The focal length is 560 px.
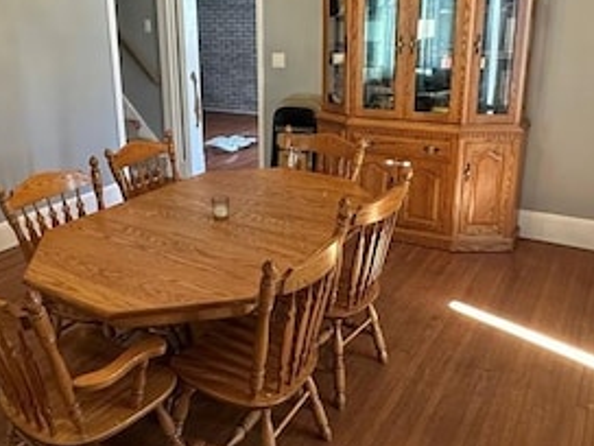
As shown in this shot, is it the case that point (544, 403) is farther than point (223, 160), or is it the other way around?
point (223, 160)

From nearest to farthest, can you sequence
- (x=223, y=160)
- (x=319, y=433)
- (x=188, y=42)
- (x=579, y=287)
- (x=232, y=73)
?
1. (x=319, y=433)
2. (x=579, y=287)
3. (x=188, y=42)
4. (x=223, y=160)
5. (x=232, y=73)

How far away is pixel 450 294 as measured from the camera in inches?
131

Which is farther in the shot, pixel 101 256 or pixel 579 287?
pixel 579 287

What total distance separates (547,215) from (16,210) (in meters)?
3.39

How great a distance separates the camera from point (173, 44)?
4.91 metres

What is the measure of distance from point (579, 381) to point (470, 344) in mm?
468

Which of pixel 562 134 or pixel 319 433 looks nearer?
pixel 319 433

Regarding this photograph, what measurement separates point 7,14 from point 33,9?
0.21 meters

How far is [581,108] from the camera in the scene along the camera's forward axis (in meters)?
3.73

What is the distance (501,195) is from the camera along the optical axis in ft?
12.3

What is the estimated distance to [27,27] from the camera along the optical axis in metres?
3.67

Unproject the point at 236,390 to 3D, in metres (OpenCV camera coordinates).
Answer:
(-0.20, 0.51, 1.78)

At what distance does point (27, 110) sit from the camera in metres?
3.81

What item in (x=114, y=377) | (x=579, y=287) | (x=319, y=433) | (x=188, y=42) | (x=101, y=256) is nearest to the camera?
(x=114, y=377)

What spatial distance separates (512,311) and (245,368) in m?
1.82

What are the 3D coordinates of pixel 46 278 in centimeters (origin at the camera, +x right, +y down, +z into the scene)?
(-80, 17, 173)

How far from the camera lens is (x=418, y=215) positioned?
12.7 feet

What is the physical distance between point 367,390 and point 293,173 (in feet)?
3.54

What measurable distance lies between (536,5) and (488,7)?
1.33ft

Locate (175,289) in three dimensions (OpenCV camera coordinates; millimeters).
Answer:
(-376, 194, 1688)

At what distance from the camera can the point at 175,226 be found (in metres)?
2.18

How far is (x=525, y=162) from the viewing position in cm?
401
